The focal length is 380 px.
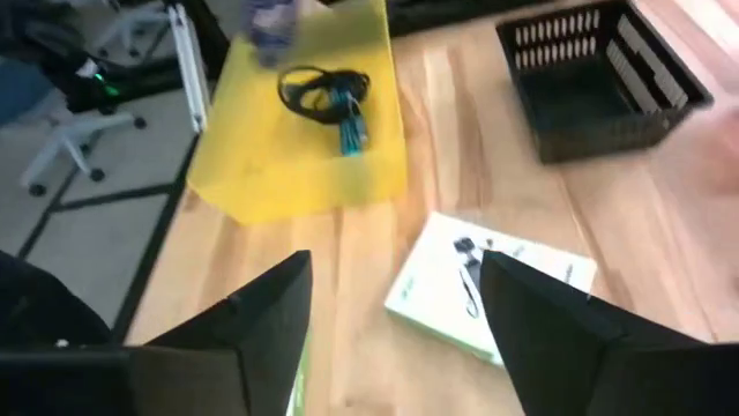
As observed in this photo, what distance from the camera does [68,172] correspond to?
6.819 ft

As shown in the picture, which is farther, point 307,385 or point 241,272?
point 241,272

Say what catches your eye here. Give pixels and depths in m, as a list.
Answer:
- white box [445,277]: 0.258 m

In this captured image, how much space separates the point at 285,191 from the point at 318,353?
130 mm

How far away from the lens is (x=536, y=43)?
36.2 cm

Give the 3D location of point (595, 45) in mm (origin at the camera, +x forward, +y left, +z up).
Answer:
(358, -220, 154)

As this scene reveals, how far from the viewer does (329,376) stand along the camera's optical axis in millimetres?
255

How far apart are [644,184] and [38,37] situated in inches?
27.33

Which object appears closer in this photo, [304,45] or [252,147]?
[252,147]

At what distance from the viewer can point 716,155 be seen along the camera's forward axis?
27.5 centimetres

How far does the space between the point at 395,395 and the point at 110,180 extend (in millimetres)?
2187

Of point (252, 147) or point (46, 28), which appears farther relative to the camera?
point (46, 28)

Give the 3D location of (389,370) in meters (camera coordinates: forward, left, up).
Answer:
(0.247, -0.015, -0.109)

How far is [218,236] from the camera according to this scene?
0.358m

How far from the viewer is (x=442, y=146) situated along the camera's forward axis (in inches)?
13.87

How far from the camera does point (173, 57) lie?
0.577 meters

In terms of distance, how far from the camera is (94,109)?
1.919ft

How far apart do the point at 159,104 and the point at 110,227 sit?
91.0 cm
